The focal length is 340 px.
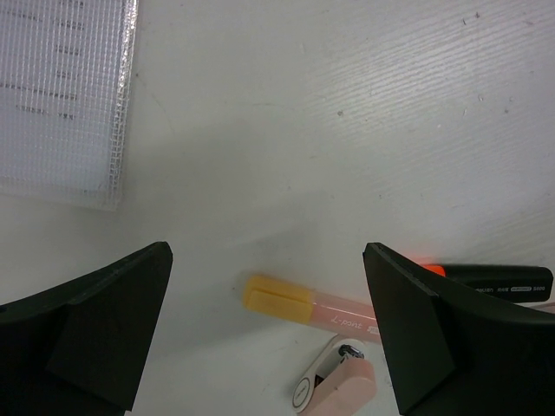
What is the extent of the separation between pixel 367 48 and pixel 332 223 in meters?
0.107

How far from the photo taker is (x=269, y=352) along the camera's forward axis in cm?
24.2

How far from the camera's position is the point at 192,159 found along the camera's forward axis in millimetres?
212

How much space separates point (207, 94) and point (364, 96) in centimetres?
9.4

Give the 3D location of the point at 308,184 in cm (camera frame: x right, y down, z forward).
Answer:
(1.8, -1.8, 21.4)

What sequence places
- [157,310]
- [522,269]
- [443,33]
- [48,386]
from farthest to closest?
[522,269] > [443,33] > [157,310] > [48,386]

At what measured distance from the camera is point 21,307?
0.079m

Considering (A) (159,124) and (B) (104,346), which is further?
(A) (159,124)

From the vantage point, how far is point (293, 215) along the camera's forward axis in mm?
219

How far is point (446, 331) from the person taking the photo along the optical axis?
0.252 feet

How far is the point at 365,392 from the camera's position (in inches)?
7.98

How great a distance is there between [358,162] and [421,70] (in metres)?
0.064

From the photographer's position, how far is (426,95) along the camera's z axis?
7.93 inches

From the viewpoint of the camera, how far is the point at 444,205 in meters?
0.216

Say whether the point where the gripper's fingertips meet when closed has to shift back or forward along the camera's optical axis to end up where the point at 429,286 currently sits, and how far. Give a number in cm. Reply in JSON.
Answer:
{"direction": "back", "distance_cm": 5.7}

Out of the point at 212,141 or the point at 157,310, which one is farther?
the point at 212,141

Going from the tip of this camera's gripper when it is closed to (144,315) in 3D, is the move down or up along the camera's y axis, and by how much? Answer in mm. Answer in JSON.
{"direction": "down", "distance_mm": 21}

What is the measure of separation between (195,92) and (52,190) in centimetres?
11.0

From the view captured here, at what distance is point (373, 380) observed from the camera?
202mm

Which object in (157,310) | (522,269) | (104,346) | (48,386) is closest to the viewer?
(48,386)

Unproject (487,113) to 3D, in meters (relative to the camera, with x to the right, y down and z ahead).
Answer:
(0.126, -0.060, 0.203)

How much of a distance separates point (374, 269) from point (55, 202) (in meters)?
0.201

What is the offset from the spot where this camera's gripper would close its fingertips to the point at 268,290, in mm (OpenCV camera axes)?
(-1, 33, 66)

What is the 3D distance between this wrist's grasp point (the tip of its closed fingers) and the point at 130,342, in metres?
0.064

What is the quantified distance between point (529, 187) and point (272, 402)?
0.231m

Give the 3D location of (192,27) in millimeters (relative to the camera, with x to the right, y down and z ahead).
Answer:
(-50, -107, 194)

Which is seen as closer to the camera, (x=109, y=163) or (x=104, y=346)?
(x=104, y=346)
